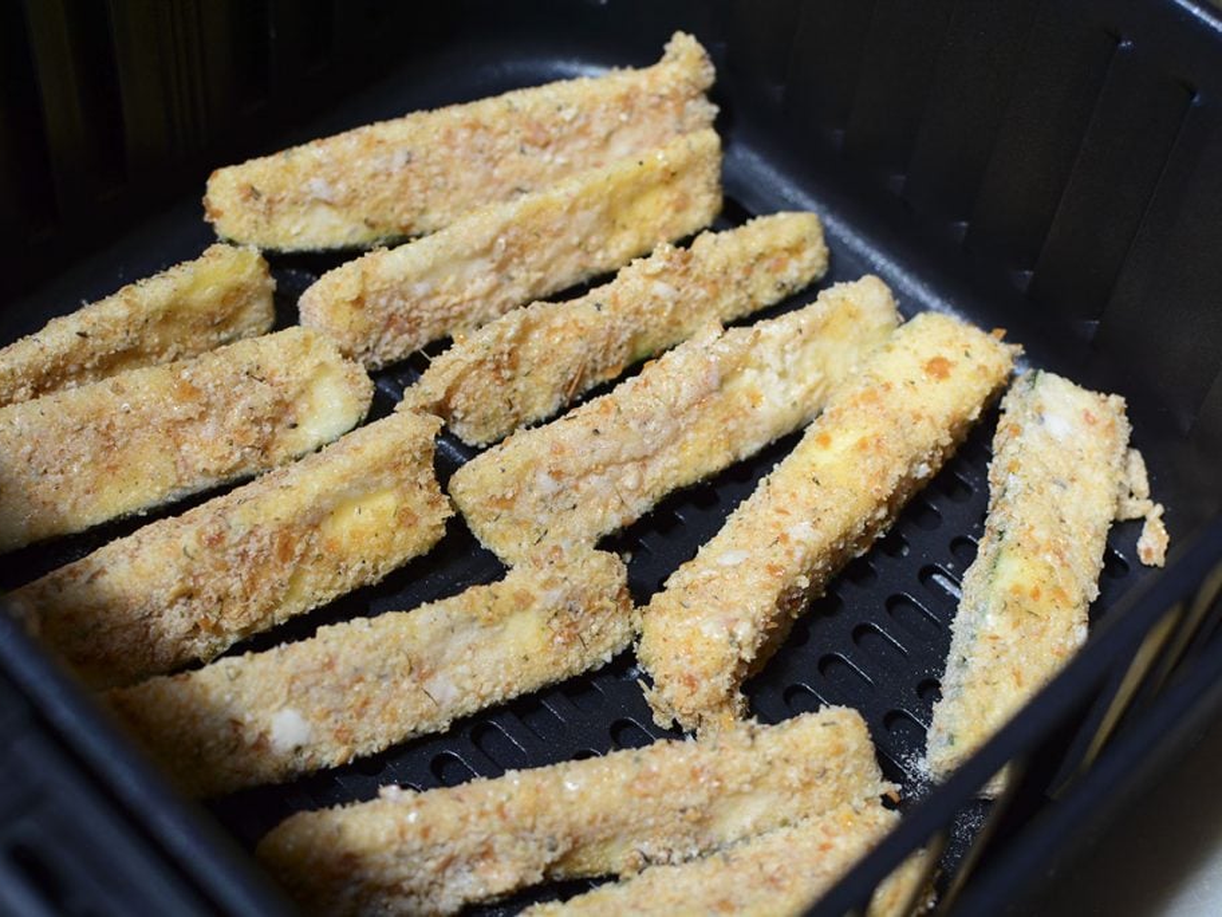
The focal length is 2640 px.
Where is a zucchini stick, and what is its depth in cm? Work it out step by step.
Position in the image: (667, 425)
Edge pixels: (470, 524), (894, 310)
Size in the image = √((894 - 470)² + (524 - 310)²) = 475 px
Real size ≈ 8.5 cm
Depth = focal length × real size / size in the image = 2640 × 8.5 / 475 = 47.2 cm
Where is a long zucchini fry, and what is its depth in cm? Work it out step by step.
Position in the image: (378, 676)
Edge pixels: (148, 746), (630, 602)
Size in the image = √((630 - 148)² + (746 - 602)²) = 503 px
Real size ≈ 8.3 cm
Depth = focal length × real size / size in the image = 2640 × 8.3 / 503 = 43.6 cm
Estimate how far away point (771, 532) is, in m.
0.457
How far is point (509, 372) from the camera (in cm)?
47.5
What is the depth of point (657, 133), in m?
0.518
